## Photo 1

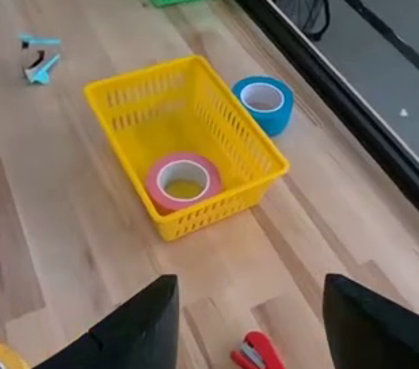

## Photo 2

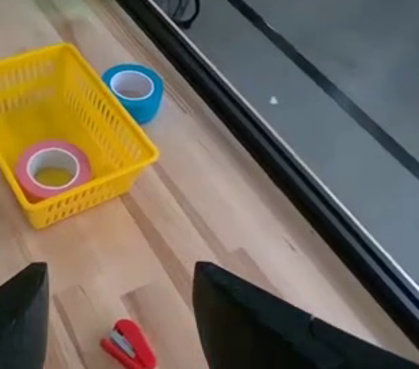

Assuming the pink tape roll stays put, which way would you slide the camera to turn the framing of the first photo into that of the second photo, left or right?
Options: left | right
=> right
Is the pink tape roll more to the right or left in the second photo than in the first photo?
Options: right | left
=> left
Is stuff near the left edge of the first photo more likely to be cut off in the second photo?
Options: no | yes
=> yes
